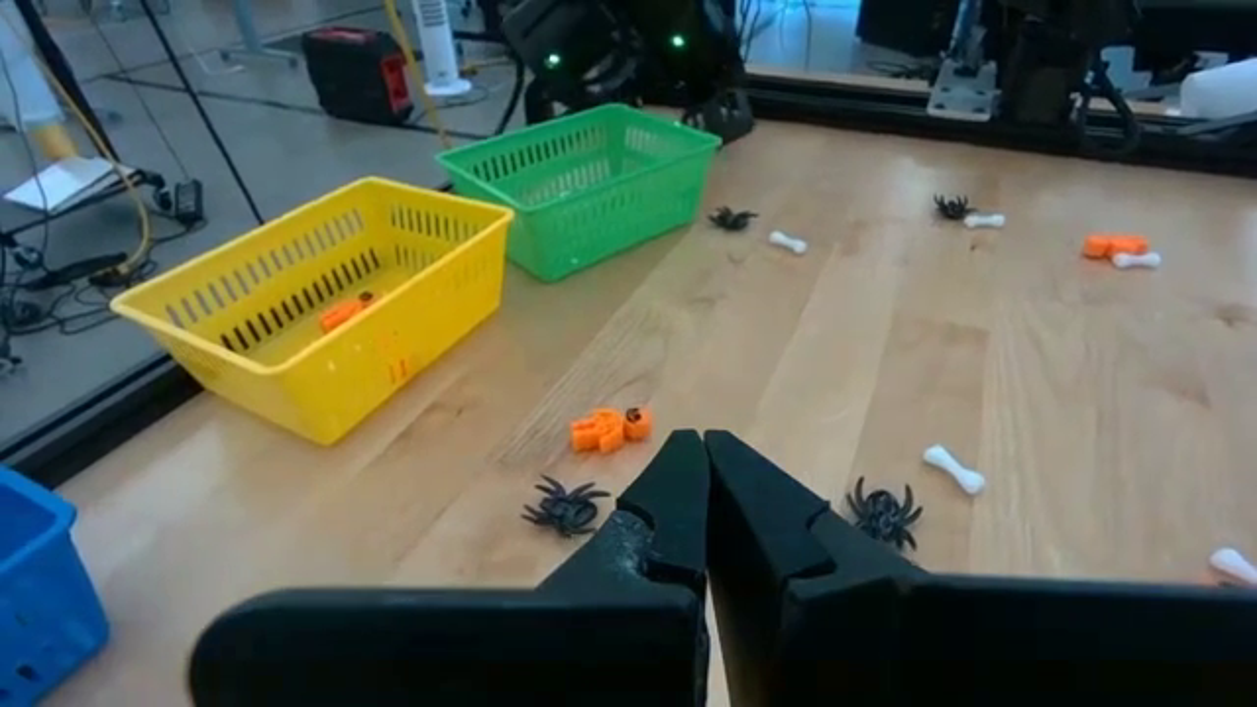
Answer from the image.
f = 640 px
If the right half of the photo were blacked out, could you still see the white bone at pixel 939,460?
No
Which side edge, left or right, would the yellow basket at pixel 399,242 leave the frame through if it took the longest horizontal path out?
Right
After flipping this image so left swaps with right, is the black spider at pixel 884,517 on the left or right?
Left
